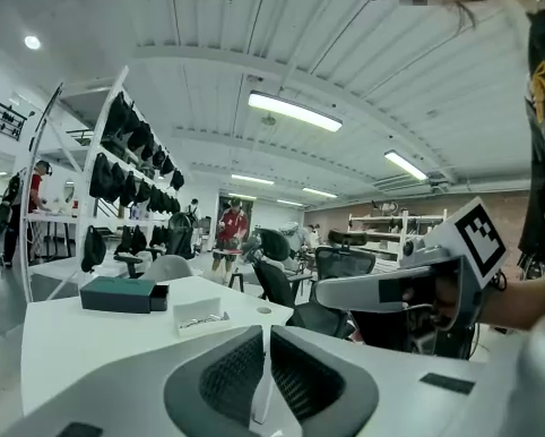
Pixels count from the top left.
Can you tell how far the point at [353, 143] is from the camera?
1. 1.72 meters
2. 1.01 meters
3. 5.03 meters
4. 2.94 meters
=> 4.
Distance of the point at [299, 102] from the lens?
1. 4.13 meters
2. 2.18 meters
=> 2.
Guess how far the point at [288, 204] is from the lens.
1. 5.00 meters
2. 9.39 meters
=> 1.
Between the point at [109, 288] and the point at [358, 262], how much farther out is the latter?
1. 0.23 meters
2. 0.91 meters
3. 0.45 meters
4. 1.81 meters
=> 2.
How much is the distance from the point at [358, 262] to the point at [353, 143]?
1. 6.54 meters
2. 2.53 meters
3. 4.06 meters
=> 2.
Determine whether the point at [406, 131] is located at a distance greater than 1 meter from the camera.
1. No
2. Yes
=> 2.
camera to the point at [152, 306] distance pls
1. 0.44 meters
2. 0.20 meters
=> 1.
